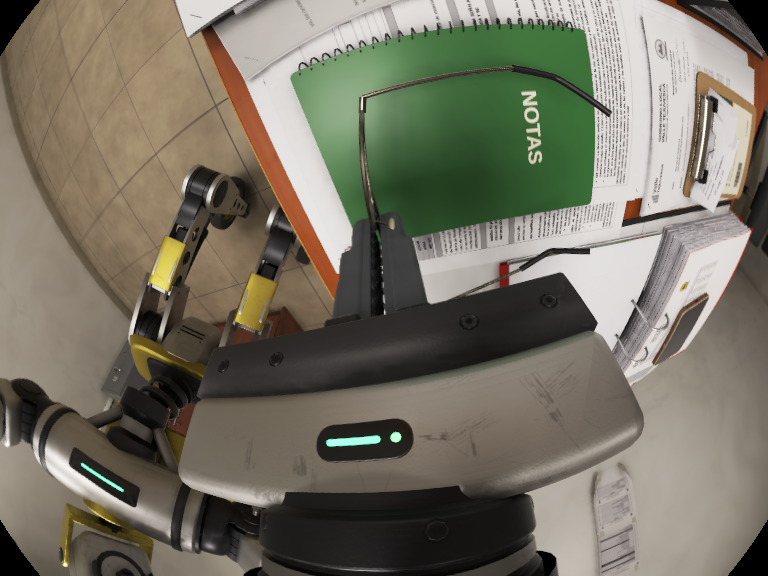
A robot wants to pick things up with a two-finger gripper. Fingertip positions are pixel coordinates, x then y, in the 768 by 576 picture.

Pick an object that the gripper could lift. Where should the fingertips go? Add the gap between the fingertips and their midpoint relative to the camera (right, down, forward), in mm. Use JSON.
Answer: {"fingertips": [[472, 49], [476, 93]], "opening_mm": 27, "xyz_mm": [49, -118, 109]}

